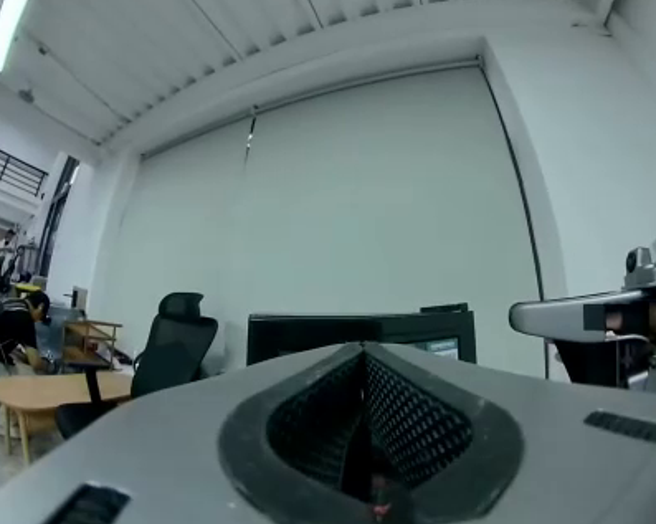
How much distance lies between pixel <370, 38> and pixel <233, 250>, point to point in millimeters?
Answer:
1720 millimeters
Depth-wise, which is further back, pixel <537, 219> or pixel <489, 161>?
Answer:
pixel <489, 161>
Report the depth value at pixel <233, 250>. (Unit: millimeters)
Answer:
1670 millimeters
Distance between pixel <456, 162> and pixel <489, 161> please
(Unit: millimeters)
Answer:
185 millimeters
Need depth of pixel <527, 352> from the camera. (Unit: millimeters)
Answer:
928 millimeters
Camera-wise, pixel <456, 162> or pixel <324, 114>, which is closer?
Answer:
pixel <456, 162>
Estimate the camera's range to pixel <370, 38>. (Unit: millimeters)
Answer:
1235 millimeters
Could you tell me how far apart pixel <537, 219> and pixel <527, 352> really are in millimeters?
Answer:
630 millimeters
